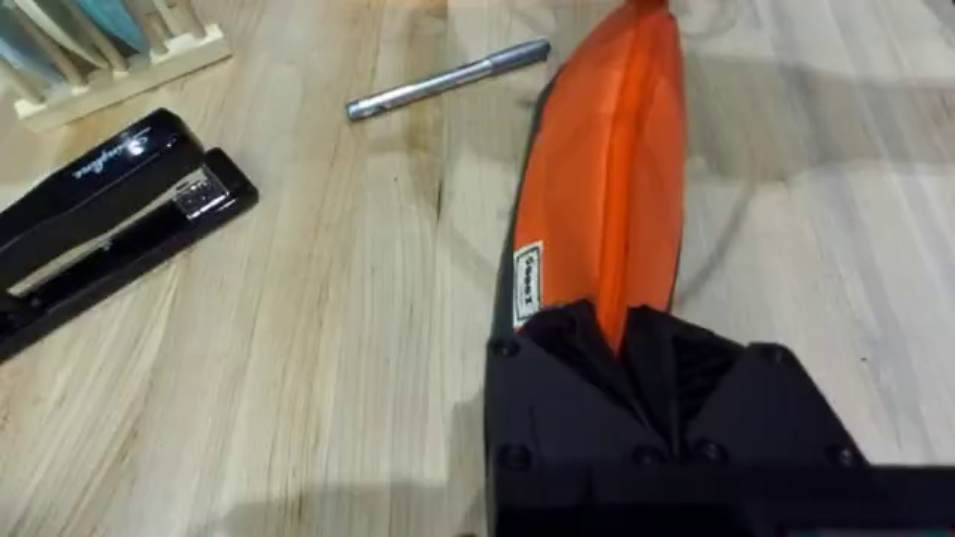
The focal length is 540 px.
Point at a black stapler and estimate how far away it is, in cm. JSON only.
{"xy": [151, 191], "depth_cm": 26.4}
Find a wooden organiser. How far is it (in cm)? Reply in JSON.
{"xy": [187, 42], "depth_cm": 34.3}
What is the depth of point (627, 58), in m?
0.23
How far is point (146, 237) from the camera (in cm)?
28.7
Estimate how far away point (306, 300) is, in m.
0.29
